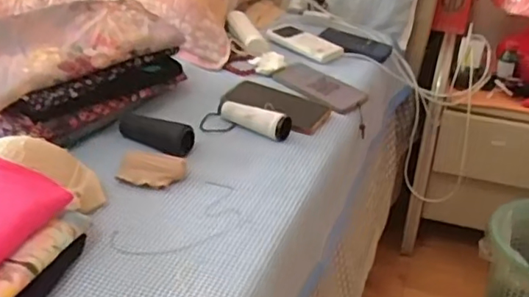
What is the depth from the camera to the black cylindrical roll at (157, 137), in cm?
77.1
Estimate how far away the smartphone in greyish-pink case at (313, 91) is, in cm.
96.2
